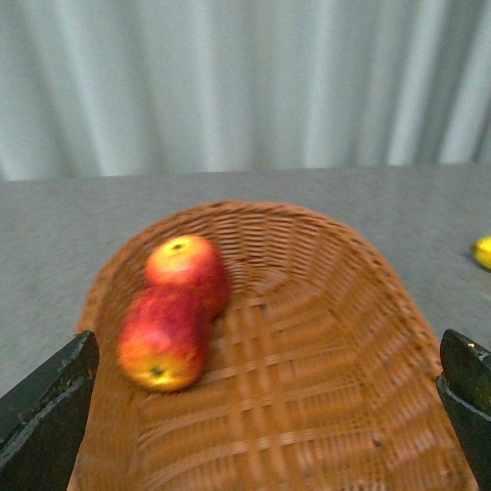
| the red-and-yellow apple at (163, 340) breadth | 5.6 centimetres |
